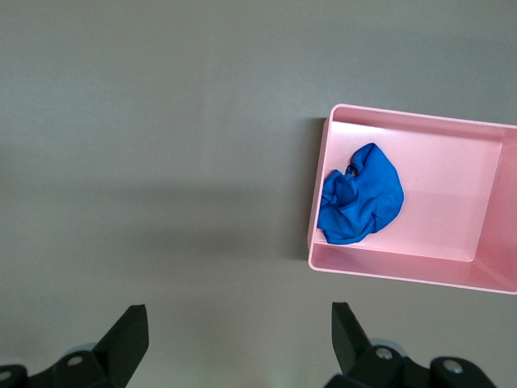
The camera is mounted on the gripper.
Measured across, the cloth comes to 16.1cm.
The vector from the cloth at (361,196) to the bin at (453,202) has a length of 17.2cm.
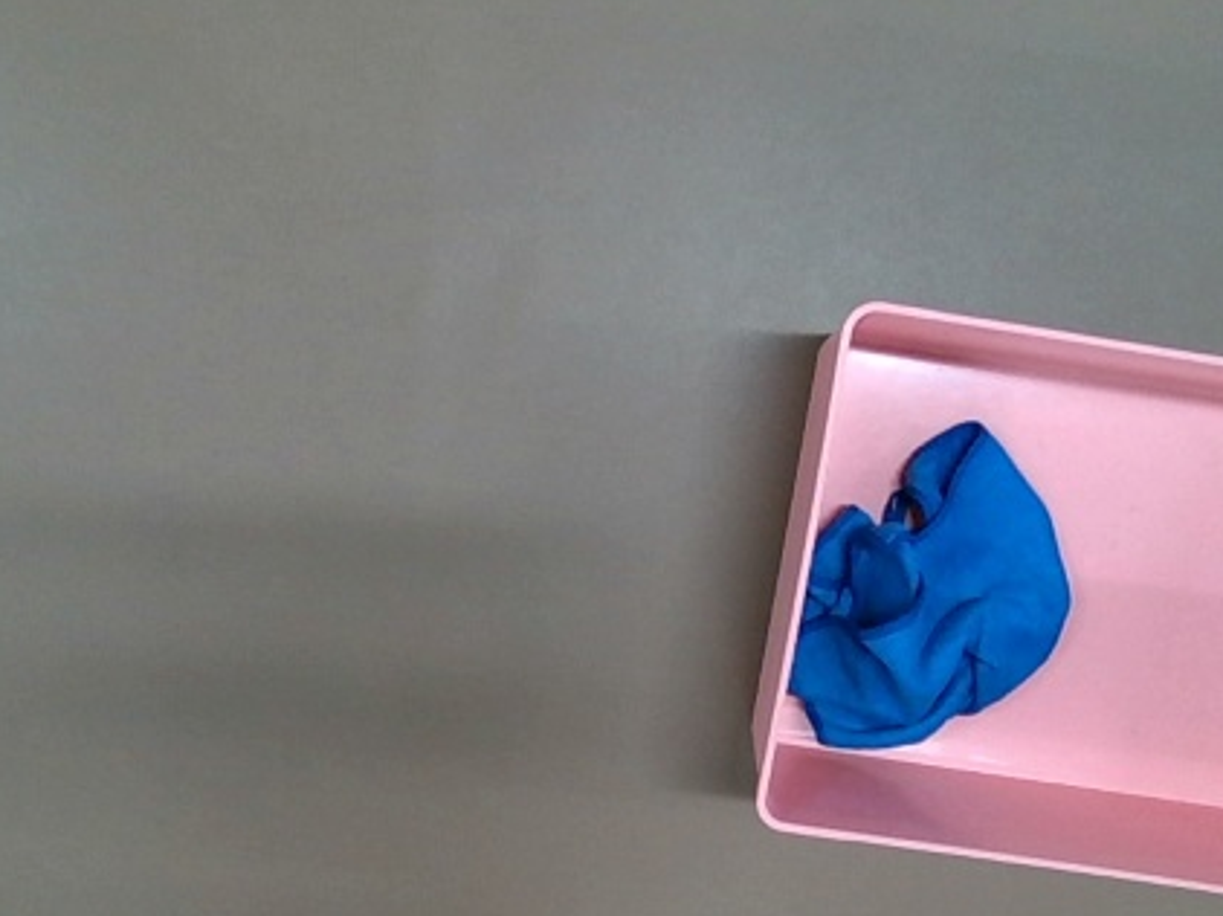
Measured across, the wad comes to 16.1cm.
